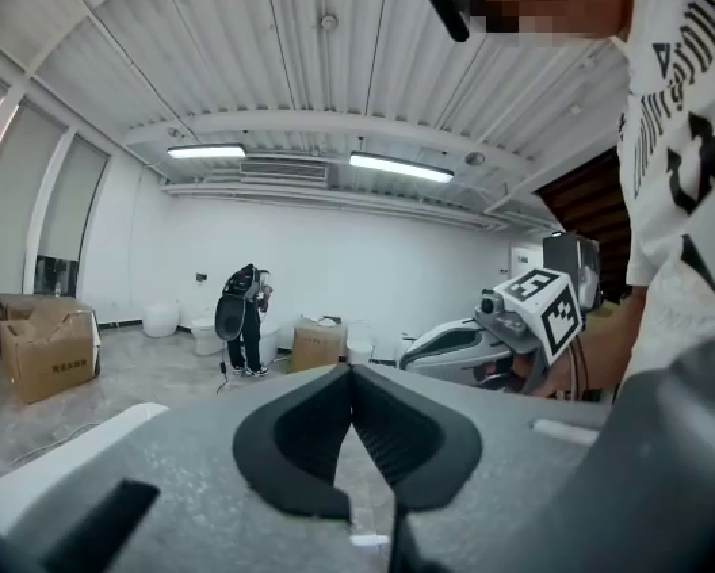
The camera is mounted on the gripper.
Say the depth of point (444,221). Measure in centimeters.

347.5

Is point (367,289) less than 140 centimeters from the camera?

No.

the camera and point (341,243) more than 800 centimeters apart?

No.

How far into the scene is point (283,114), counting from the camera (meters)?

1.612

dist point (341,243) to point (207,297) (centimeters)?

257.1

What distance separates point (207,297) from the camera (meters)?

3.122

